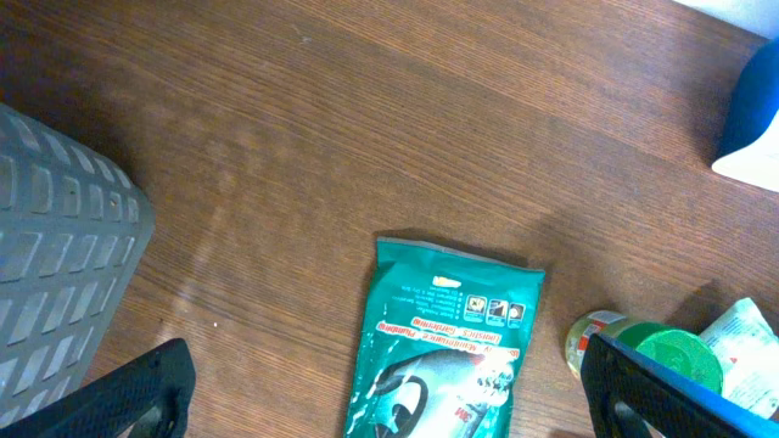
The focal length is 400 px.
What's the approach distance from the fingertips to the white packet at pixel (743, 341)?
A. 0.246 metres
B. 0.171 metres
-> B
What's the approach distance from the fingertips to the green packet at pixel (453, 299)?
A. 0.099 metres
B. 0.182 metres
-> B
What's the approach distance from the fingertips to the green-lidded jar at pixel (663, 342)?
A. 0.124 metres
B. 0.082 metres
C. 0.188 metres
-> A
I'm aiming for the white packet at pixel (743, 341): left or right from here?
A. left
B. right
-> B
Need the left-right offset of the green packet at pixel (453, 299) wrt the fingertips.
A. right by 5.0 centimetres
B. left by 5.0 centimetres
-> A
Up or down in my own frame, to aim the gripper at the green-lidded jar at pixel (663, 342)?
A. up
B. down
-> B
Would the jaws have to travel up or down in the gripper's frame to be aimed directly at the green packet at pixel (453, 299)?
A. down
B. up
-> A
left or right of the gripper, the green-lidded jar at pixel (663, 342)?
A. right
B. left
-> A
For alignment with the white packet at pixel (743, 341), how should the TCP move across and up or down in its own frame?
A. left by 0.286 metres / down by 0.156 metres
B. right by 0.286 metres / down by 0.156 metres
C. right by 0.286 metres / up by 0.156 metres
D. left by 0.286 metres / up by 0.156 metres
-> B
